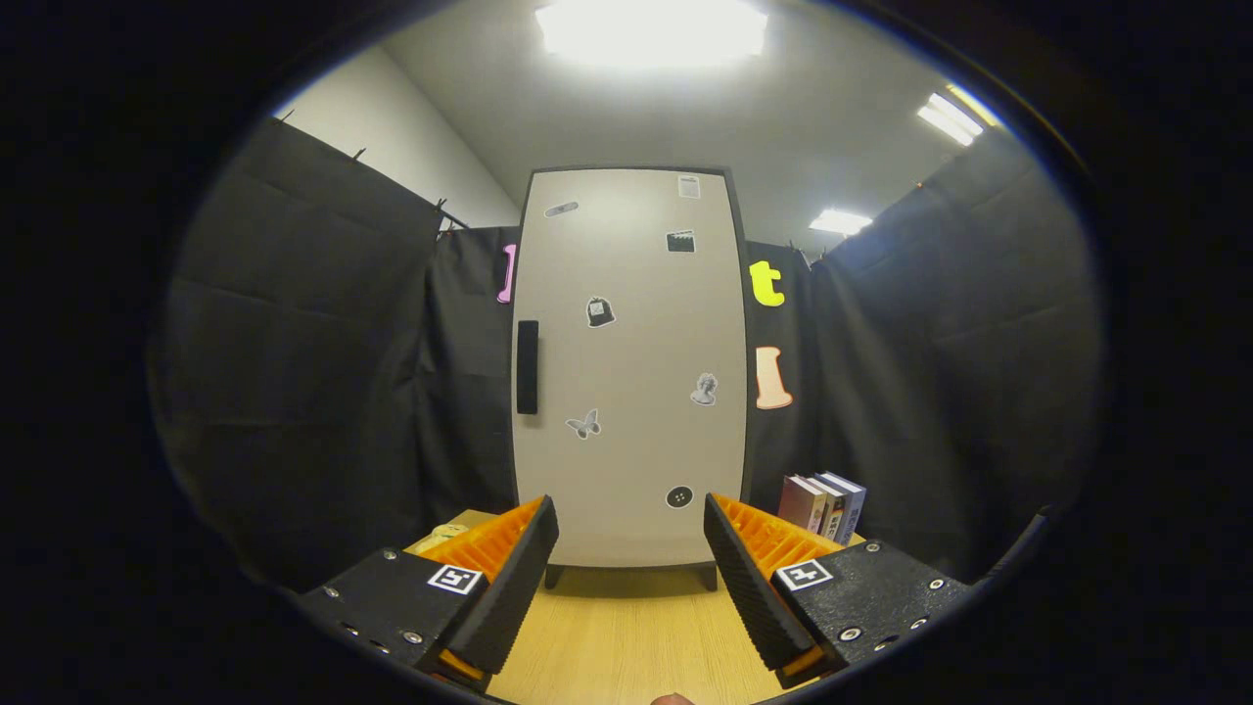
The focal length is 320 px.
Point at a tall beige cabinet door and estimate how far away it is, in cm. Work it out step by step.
Pixel: (626, 372)
Opposite edges: (512, 367), (748, 367)
Apparent size = 748 - 512 = 236 px
Actual size ≈ 34.9 cm
Depth = focal length × actual size / apparent size = 320 × 34.9 / 236 = 47.3 cm
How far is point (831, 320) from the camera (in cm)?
125.3
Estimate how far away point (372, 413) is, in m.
0.768
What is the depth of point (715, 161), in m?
1.940
